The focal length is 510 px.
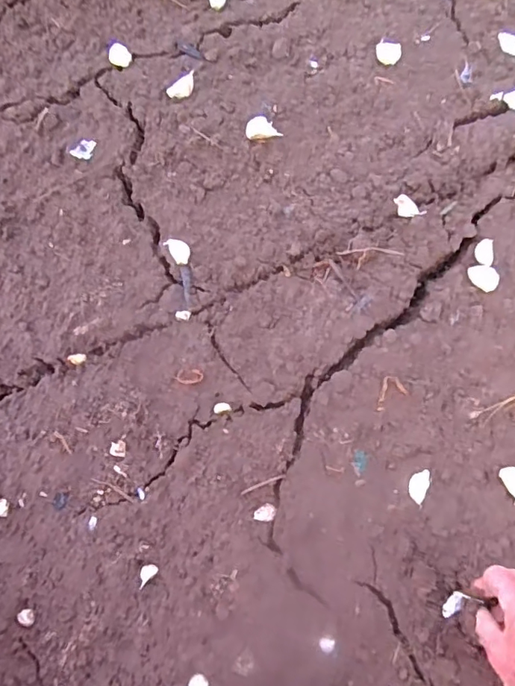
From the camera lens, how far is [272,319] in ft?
1.83

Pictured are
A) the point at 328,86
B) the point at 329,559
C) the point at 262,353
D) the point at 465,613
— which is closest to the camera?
the point at 465,613

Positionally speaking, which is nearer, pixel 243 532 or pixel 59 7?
pixel 243 532

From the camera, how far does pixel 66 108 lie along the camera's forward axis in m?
0.65

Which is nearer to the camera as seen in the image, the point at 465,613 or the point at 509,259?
the point at 465,613

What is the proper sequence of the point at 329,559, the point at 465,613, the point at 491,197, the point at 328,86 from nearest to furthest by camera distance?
the point at 465,613 → the point at 329,559 → the point at 491,197 → the point at 328,86

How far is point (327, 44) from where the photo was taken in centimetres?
68.9

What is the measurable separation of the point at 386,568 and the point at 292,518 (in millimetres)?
100

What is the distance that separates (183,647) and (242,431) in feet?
0.68

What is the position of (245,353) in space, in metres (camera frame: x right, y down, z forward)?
(-0.012, 0.012, 0.548)

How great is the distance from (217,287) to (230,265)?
1.24 inches

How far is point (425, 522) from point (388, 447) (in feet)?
0.26

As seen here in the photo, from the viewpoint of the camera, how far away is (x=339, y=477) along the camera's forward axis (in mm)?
515

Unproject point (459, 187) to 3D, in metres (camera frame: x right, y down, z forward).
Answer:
(0.241, -0.186, 0.609)

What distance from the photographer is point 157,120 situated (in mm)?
636

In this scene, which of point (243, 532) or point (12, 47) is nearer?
point (243, 532)

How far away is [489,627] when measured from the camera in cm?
42.2

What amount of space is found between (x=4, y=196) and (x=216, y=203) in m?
0.26

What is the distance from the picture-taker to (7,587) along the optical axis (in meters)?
0.50

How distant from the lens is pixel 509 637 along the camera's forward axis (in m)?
0.40

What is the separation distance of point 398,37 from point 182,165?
0.35 meters

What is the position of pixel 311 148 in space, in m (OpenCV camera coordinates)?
(0.067, -0.241, 0.632)

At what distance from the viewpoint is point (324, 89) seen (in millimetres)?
666
